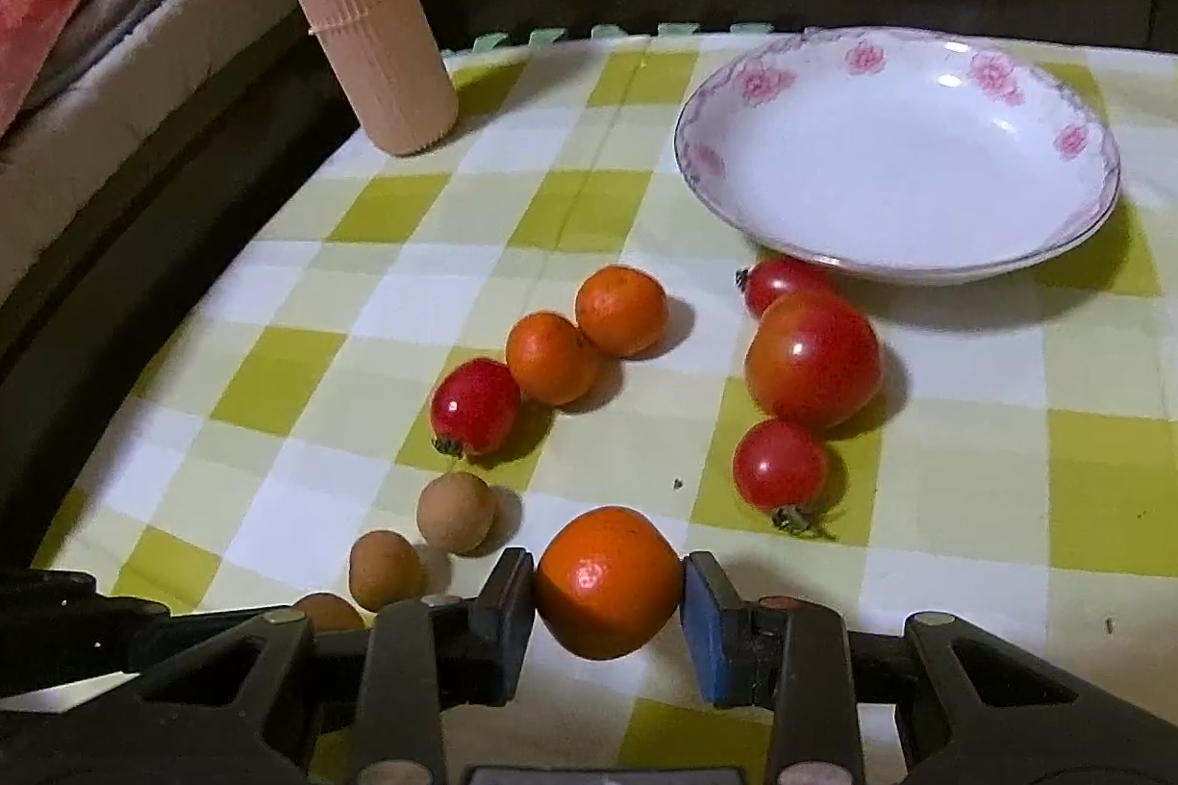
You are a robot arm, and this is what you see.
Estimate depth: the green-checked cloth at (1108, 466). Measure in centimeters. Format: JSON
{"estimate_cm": 18.8}
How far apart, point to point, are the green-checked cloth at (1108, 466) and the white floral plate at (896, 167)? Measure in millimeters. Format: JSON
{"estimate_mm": 157}
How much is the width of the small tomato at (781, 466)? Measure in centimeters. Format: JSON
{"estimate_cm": 2.8}
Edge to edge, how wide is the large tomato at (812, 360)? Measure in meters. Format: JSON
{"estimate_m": 0.042}
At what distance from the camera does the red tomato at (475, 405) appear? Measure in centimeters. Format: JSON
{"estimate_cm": 23.6}
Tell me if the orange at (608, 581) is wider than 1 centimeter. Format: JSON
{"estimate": true}
